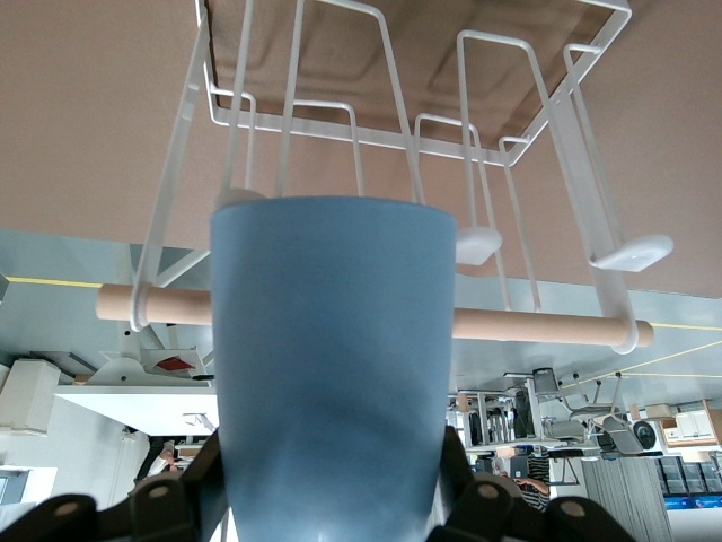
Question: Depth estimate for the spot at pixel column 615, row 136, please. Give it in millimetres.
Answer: Its depth is about 337 mm.

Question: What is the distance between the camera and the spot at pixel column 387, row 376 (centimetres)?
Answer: I'd say 9.9 cm.

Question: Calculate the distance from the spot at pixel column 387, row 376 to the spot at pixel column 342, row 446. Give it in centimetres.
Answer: Looks like 1.9 cm.

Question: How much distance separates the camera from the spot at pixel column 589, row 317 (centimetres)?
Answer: 21.8 cm from the camera.

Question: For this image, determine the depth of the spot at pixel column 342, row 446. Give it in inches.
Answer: Around 3.8 in.

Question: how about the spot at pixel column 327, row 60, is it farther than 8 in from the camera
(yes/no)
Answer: Yes

